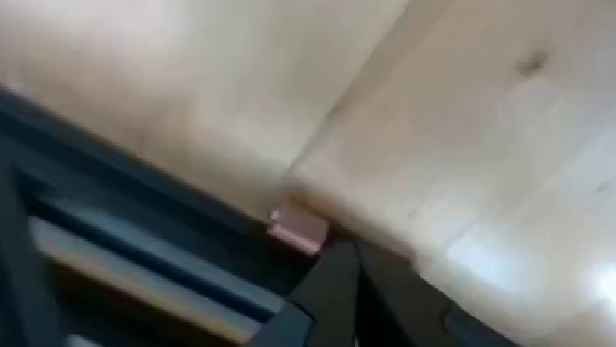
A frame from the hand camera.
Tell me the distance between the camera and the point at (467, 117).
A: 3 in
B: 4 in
B
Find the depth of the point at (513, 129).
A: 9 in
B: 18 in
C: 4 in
C
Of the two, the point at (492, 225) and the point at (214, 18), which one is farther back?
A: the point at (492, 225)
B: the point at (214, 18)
A
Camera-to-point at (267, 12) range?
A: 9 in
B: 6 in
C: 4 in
C
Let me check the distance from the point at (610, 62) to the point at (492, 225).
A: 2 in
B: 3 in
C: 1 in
A
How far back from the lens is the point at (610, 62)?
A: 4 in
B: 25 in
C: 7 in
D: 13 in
A
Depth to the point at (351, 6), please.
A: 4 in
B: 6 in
A
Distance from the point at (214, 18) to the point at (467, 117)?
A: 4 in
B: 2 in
B
